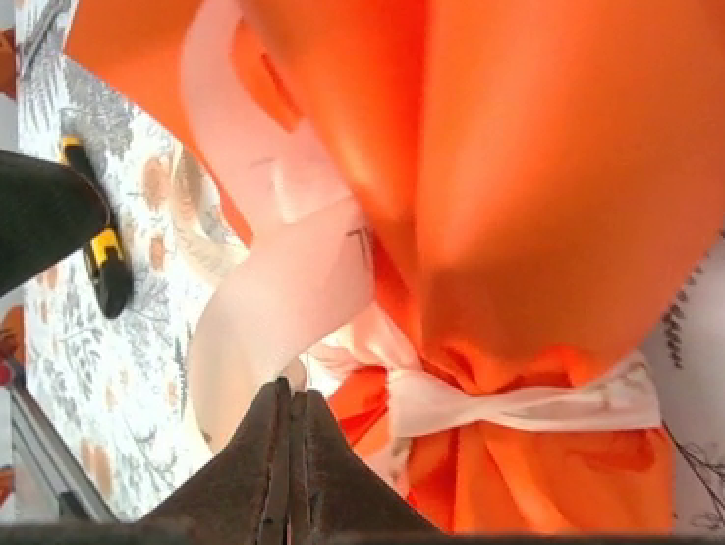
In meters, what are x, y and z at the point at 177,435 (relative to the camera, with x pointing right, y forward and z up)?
(-0.106, 0.431, -0.093)

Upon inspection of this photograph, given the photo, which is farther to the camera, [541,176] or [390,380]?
[390,380]

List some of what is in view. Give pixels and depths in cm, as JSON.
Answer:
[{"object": "ribbon", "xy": [260, 298], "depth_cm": 16.2}, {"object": "paper", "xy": [535, 93], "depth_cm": 12.3}]

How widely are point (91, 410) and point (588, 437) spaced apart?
471 mm

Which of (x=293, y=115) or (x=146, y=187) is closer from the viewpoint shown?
(x=293, y=115)

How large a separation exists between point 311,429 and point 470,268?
0.047 metres

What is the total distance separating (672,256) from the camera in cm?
14.2

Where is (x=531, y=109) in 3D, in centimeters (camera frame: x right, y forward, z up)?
(2.6, 12.4, 2.5)

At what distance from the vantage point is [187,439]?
0.421 m

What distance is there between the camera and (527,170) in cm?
13.0

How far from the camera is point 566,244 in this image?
5.33 inches

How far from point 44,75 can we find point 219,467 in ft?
1.893

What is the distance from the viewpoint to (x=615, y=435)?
6.83 inches

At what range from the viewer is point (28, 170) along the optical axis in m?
0.149

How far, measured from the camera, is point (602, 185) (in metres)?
0.128

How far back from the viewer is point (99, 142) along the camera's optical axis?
19.80 inches

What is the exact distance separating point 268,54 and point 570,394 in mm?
98
